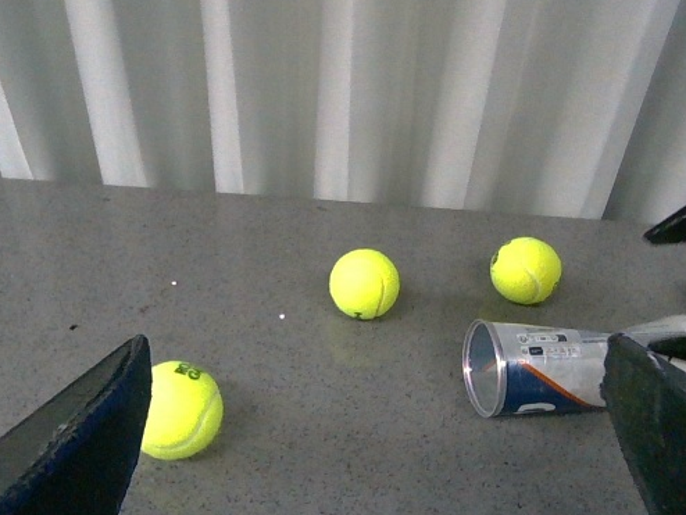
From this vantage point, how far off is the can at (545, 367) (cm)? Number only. 40.6
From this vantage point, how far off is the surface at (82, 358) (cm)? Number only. 46.7
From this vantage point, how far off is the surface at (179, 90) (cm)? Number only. 69.0
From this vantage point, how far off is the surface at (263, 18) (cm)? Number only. 62.4
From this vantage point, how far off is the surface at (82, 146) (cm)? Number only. 74.2
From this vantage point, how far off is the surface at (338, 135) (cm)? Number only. 69.7
